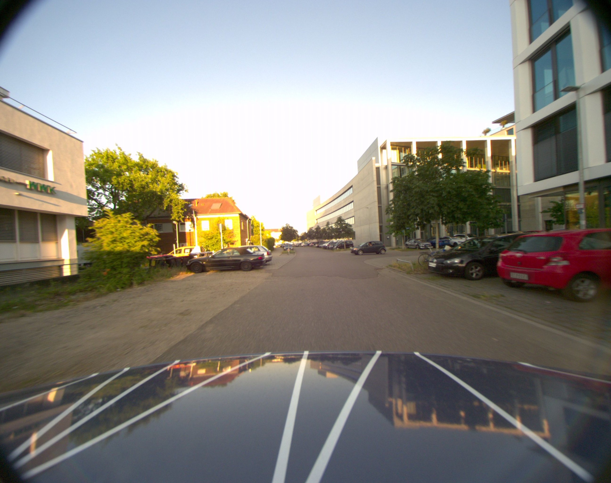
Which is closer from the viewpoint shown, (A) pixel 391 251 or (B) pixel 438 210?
(B) pixel 438 210

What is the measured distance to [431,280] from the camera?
825 cm

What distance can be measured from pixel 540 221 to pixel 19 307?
59382 millimetres

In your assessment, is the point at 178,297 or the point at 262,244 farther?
the point at 262,244

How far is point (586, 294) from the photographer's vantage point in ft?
14.6

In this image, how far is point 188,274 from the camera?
12.1 metres

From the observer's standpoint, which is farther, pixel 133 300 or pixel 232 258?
pixel 232 258

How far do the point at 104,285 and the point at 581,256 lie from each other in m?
14.6

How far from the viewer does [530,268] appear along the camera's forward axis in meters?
5.00

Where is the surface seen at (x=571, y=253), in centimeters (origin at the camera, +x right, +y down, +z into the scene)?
(564, 21, 456)

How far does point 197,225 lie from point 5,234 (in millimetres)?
19294

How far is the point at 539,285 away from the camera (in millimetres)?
4778

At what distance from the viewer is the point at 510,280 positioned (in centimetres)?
546

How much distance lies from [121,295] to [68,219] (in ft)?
31.4

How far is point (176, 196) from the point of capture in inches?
1020

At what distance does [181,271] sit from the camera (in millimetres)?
12409

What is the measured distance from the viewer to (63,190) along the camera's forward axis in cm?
1229

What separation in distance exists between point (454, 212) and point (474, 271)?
3.30m

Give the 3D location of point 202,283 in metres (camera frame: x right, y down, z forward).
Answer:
(-4.63, 1.76, 9.56)

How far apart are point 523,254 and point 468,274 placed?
1831 millimetres

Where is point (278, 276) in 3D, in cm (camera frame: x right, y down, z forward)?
(-139, 163, 1080)

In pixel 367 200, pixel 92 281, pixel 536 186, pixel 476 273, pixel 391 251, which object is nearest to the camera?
pixel 476 273

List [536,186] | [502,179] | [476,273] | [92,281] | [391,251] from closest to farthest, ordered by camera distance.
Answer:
1. [476,273]
2. [92,281]
3. [536,186]
4. [391,251]
5. [502,179]
